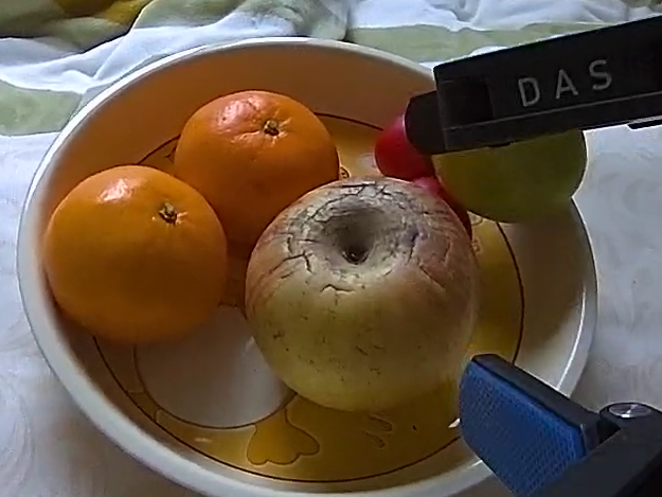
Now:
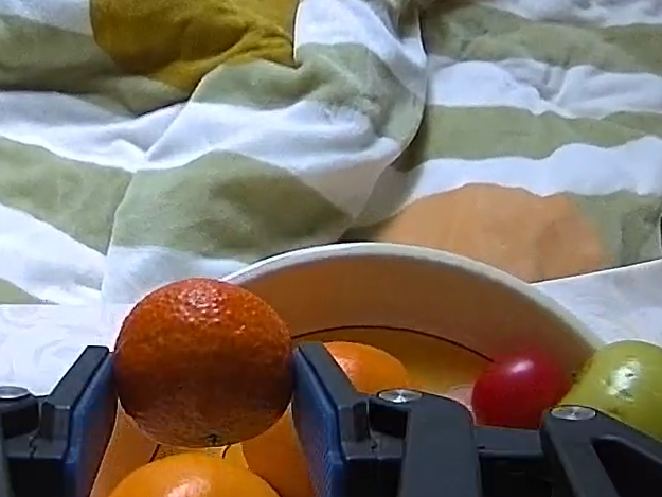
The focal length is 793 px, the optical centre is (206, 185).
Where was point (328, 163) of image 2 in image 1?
hidden
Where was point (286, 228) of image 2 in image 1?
hidden
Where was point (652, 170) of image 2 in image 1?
hidden
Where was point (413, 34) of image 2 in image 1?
out of view
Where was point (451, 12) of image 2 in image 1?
out of view
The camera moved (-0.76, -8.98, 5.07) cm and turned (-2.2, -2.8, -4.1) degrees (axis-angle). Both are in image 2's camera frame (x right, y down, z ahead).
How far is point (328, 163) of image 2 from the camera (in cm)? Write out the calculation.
In image 1: hidden, so can't triangulate
Depth ≈ 48.6 cm
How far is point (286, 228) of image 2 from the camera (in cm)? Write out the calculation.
In image 1: hidden, so can't triangulate
Depth ≈ 47.5 cm
